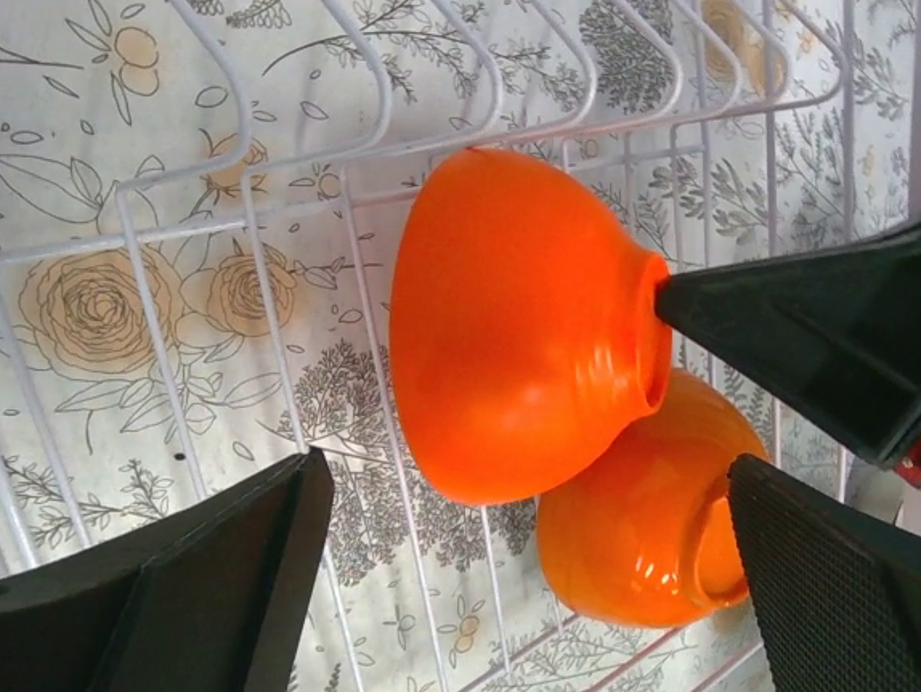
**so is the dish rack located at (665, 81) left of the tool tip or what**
No

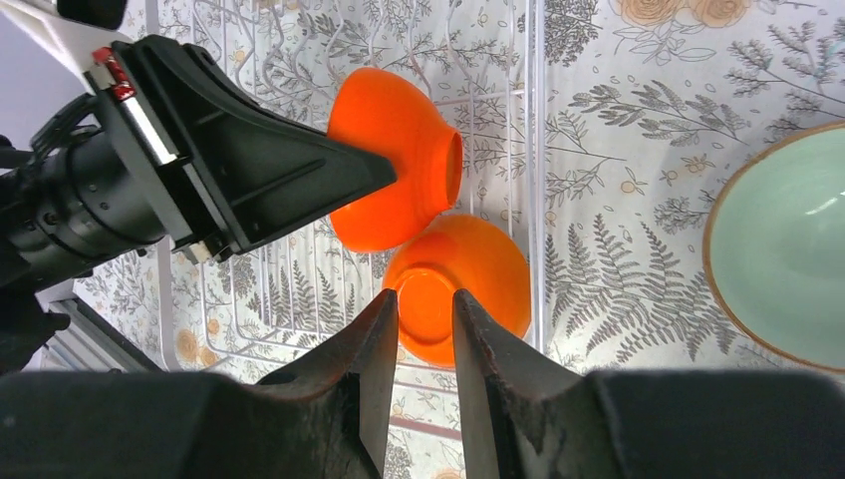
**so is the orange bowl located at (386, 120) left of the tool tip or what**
Yes

